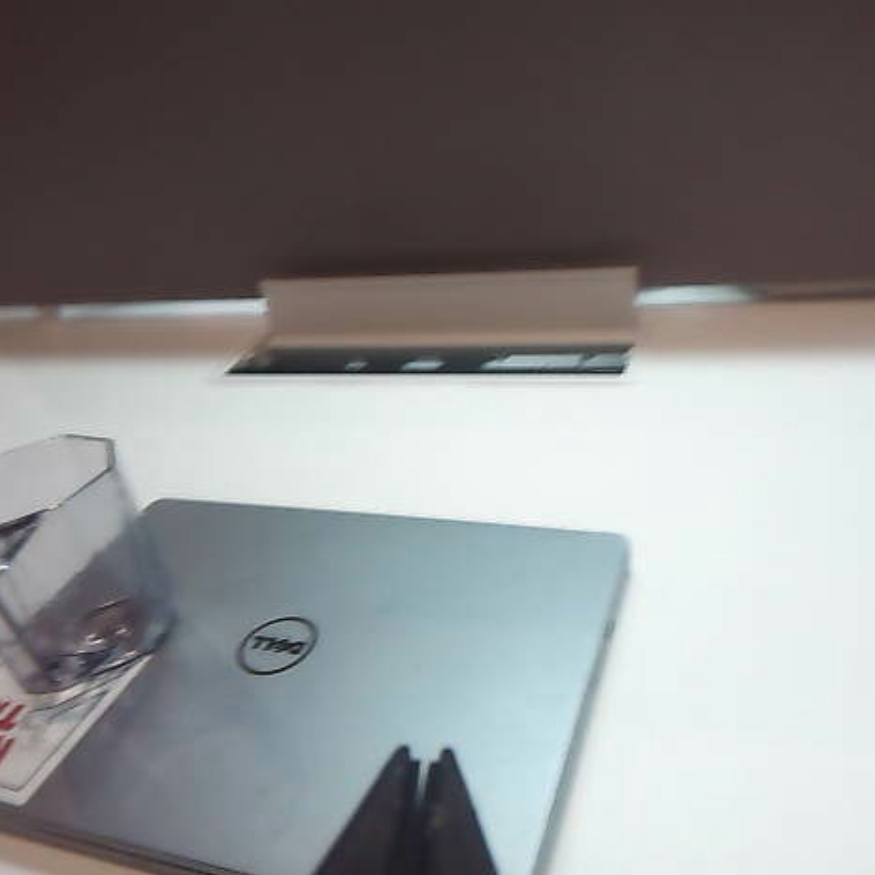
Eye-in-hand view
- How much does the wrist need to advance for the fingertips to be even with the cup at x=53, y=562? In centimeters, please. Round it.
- 24 centimeters
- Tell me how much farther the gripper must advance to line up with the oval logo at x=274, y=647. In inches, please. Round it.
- 10 inches
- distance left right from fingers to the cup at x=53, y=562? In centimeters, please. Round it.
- 20 centimeters to the left
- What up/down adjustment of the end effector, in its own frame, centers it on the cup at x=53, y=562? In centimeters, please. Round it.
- 17 centimeters down
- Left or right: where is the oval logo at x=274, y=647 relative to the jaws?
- left
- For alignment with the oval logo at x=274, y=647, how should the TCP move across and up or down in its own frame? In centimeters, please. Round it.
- 12 centimeters to the left, 23 centimeters down
